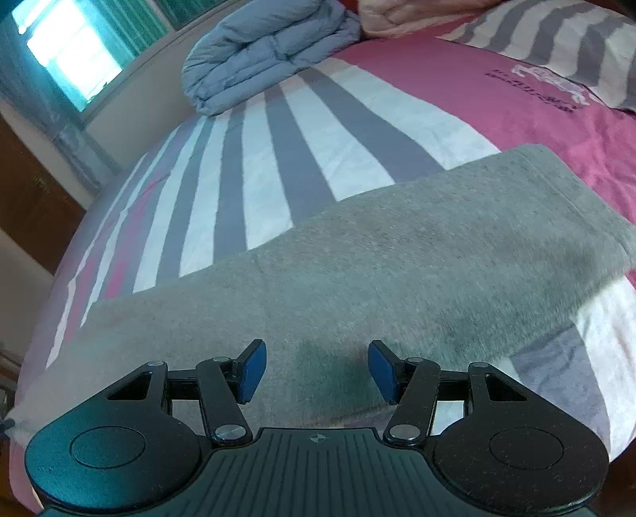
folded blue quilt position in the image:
x=262, y=52
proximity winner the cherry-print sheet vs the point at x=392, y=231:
not in the image
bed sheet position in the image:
x=278, y=143
